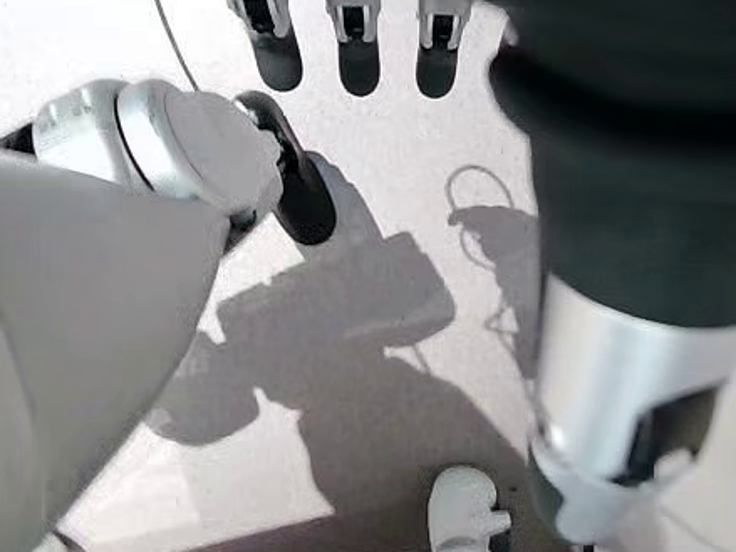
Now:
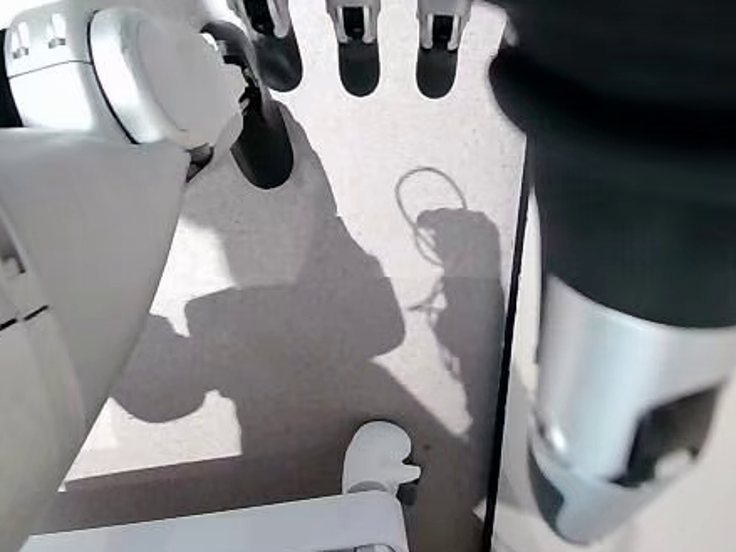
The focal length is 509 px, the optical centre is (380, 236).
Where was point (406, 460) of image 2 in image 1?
[493, 507]
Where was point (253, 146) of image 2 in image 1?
[291, 200]
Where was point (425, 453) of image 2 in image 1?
[512, 497]
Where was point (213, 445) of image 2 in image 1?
[292, 510]
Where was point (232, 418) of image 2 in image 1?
[308, 481]
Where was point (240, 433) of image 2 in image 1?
[318, 496]
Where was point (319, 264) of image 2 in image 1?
[375, 311]
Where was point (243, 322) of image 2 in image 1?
[307, 381]
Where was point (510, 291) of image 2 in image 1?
hidden
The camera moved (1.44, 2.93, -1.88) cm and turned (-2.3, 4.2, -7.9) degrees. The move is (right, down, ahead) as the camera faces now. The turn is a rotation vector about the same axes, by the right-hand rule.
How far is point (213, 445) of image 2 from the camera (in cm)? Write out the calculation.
In image 1: (292, 510)
Lens distortion: small
With the camera's turn undone = (292, 510) rotated by (2.3, -4.2, 7.9) degrees = (220, 472)
Disparity in y = 472 - 445 = 27 px
Pixels from centre = 472 - 236 = 236 px
Depth = (focal length · move down - pixels from centre · move ahead) / disparity = (509 · 2.93 - 236 · (-1.88)) / 27 = (1491.37 - (-443.68)) / 27 = 1935.05 / 27 = 71.7 cm
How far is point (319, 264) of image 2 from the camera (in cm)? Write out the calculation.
In image 1: (375, 311)
Lens distortion: small
With the camera's turn undone = (375, 311) rotated by (2.3, -4.2, 7.9) degrees = (329, 287)
Disparity in y = 287 - 264 = 23 px
Pixels from centre = 287 - 236 = 51 px
Depth = (focal length · move down - pixels from centre · move ahead) / disparity = (509 · 2.93 - 51 · (-1.88)) / 23 = (1491.37 - (-95.88)) / 23 = 1587.25 / 23 = 69.0 cm
